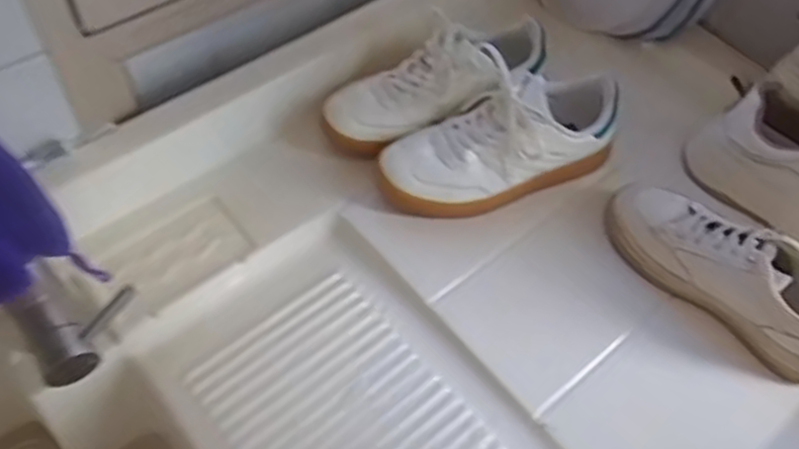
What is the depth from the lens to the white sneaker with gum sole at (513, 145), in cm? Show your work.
Edges: (380, 188), (618, 97)
True size parallel to the image plane ≈ 24.1 cm
Apparent size = √((618 - 380)² + (188 - 97)²) = 255 px
Focal length ≈ 700 px
Depth = focal length · true size / apparent size = 700 · 24.1 / 255 = 66.2 cm
